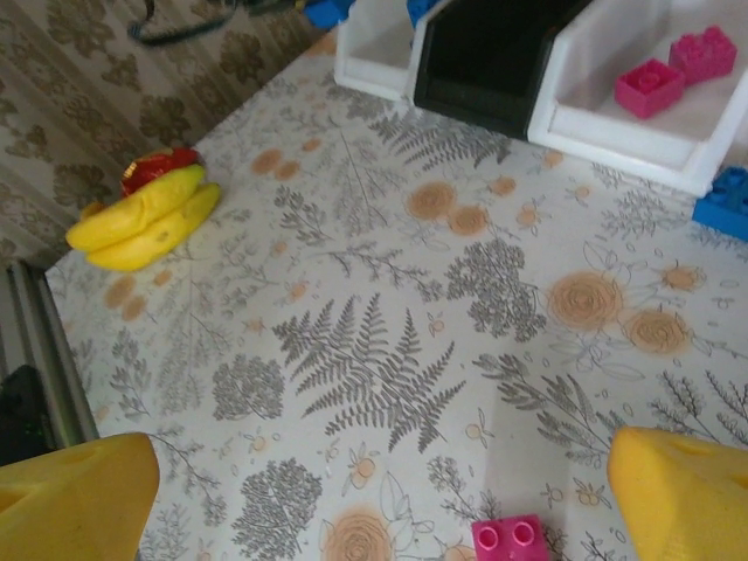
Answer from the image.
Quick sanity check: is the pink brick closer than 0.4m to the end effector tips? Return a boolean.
true

